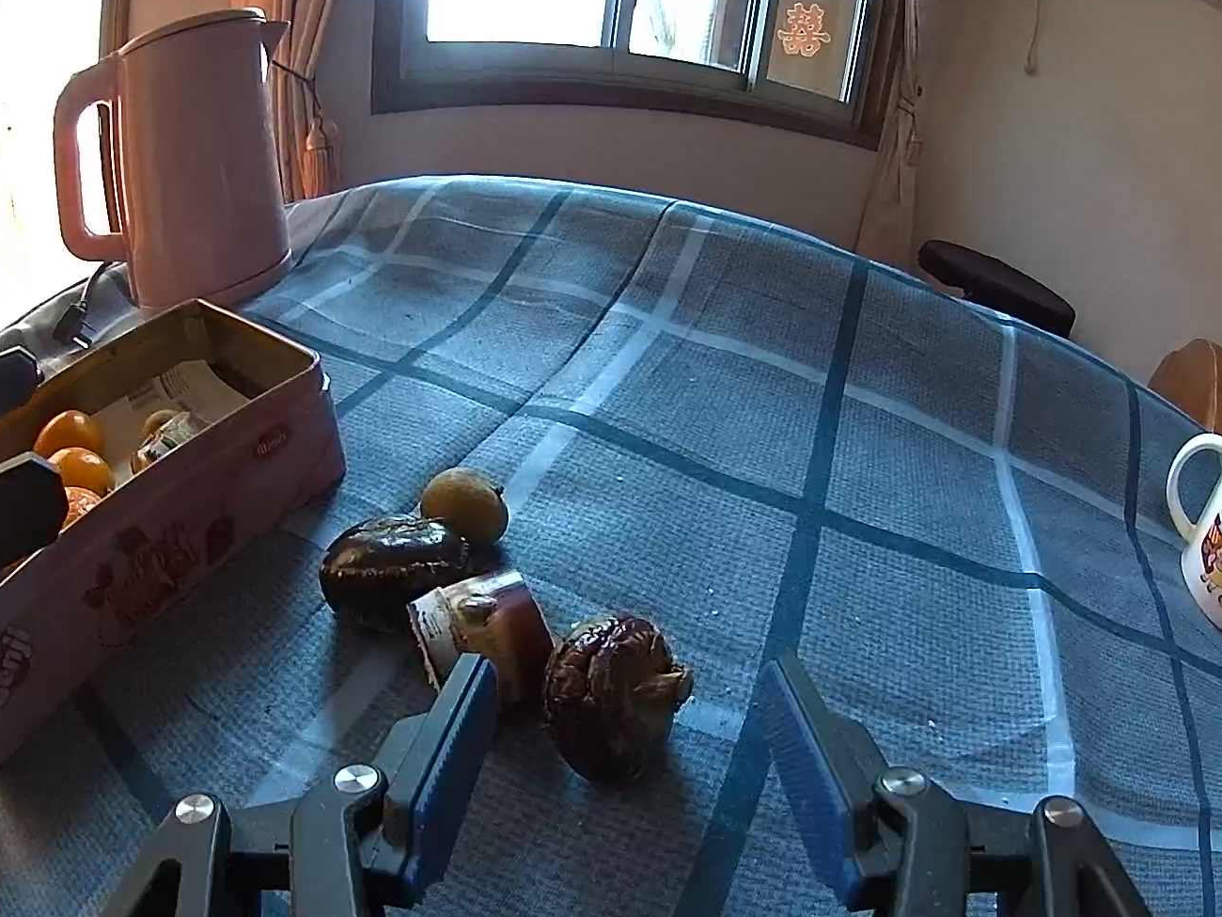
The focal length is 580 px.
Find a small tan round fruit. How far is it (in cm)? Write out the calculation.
Location: (466, 506)
Endpoints: (431, 479), (504, 533)
Span in pixels = sqrt((504 - 431)^2 + (533 - 479)^2) = 91 px
True span ≈ 3.0 cm
Distance = focal length * true span / span in pixels = 580 * 3.0 / 91 = 19.1 cm
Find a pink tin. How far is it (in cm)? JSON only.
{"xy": [149, 518], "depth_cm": 13.3}
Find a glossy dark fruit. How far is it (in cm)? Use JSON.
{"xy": [394, 565], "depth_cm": 14.2}
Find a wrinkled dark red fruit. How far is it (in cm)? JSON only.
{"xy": [615, 697], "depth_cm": 12.0}
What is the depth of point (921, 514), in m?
0.223
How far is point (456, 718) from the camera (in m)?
0.093
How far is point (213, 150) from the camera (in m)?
0.259
